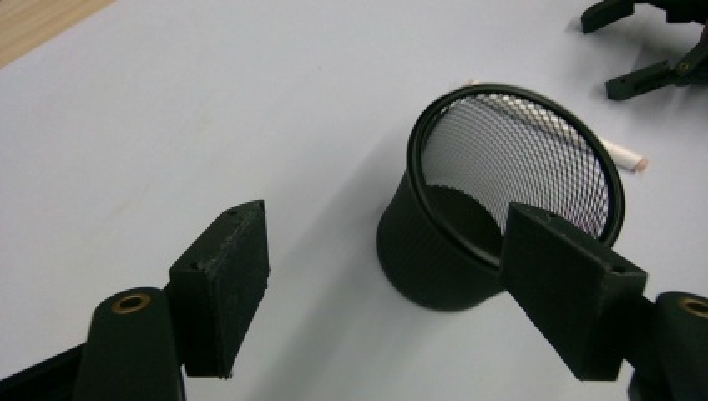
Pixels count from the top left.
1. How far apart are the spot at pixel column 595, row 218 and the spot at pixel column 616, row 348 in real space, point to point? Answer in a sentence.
I get 118 millimeters.
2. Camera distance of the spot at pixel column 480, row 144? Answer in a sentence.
It's about 207 millimeters away.
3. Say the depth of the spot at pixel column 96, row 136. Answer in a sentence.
Its depth is about 246 millimeters.
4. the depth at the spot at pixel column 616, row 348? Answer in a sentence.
I'd say 68 millimeters.
